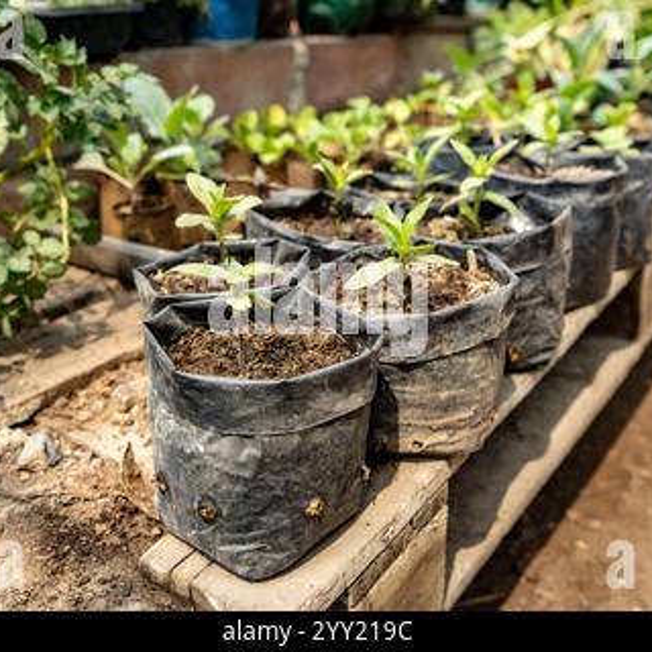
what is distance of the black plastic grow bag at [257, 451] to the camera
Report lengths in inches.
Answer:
Maybe 25.8 inches.
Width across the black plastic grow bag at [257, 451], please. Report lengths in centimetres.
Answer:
Approximately 12.5 centimetres.
